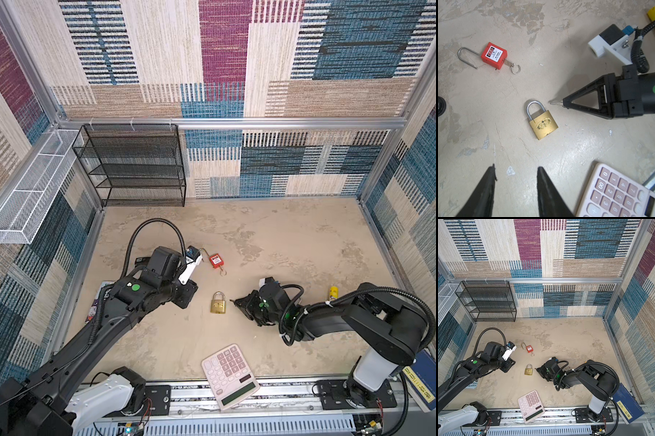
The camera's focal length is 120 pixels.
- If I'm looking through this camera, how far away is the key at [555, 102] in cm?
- 28 cm
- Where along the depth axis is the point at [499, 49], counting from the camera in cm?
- 24 cm
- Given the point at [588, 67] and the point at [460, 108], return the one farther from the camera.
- the point at [588, 67]
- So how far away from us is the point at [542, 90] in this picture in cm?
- 28 cm
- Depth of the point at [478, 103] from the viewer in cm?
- 24 cm
